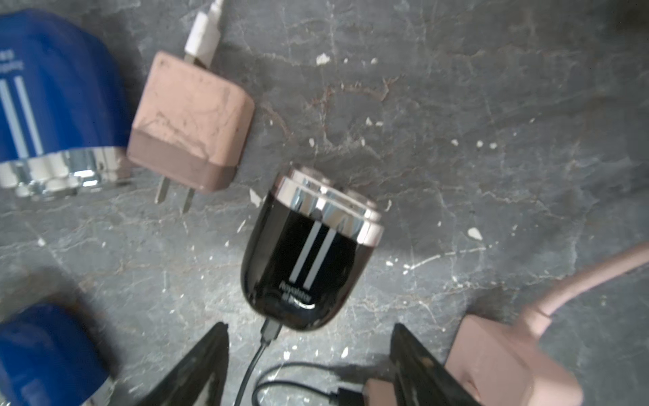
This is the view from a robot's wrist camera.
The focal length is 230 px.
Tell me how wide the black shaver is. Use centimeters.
5.1 centimeters.
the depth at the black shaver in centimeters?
9.6 centimeters.
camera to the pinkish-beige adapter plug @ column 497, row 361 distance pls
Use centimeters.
11.4 centimeters.
